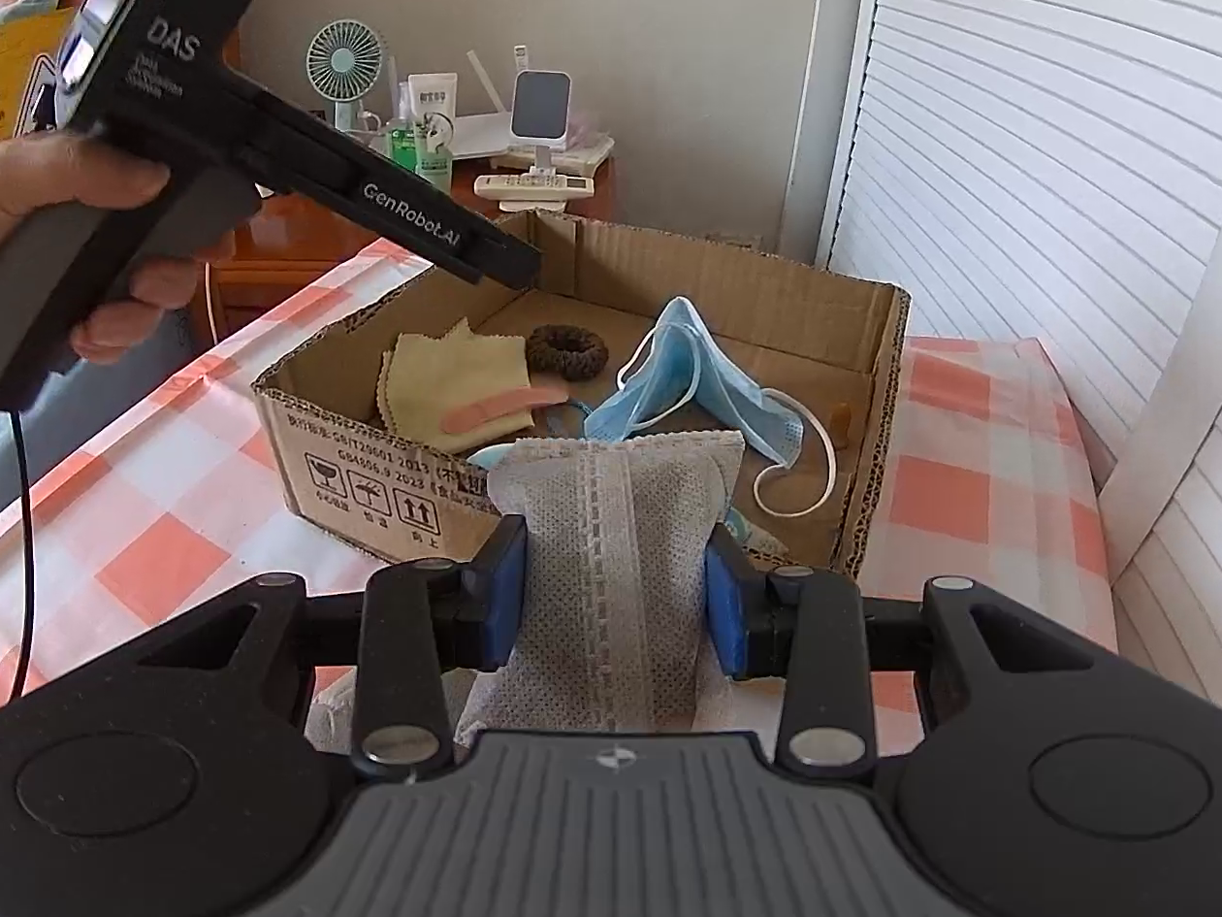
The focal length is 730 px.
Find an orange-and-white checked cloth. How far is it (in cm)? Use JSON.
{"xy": [168, 507], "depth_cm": 31.2}
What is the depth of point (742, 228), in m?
1.099
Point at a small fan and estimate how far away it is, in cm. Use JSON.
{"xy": [346, 59], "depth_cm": 75.7}
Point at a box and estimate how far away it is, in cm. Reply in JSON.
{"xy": [815, 336], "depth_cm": 43.2}
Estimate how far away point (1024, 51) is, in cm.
50.2
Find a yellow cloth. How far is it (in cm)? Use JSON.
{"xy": [433, 375], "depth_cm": 37.8}
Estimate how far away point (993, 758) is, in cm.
5.5
